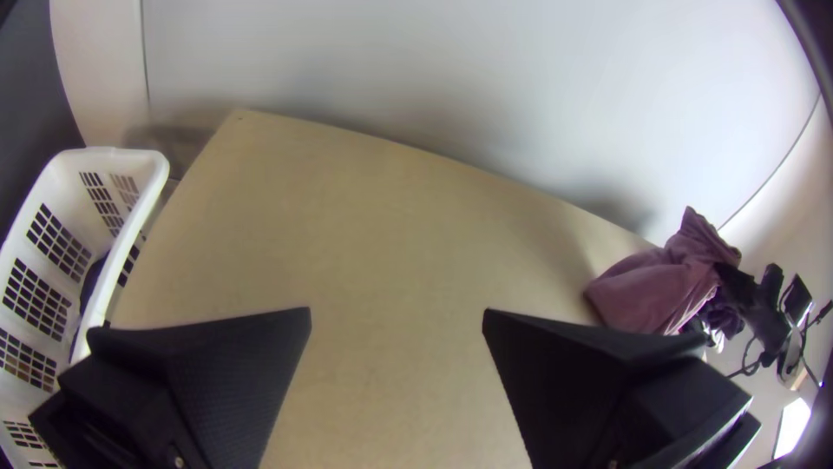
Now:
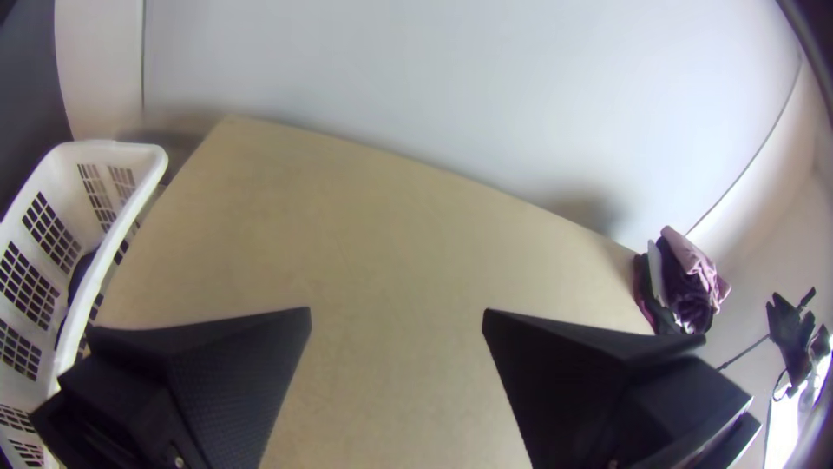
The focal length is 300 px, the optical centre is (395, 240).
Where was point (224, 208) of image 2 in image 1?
[231, 219]
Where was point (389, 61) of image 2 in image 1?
[410, 48]
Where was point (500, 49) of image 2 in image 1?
[532, 37]
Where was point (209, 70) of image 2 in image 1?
[214, 62]
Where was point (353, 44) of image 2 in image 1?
[370, 30]
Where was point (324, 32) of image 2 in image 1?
[337, 17]
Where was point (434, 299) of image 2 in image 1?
[462, 318]
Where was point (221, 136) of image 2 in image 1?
[228, 135]
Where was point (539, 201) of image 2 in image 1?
[569, 197]
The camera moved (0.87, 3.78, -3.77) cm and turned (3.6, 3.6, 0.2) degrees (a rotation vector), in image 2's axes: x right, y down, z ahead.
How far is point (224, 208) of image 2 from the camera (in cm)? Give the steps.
Same point in image 1: (231, 219)
Lens distortion: too large to triangulate
Depth by eye ≈ 34.8 cm
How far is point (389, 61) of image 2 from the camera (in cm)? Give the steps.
Same point in image 1: (410, 48)
Lens distortion: too large to triangulate
Depth by eye ≈ 48.6 cm
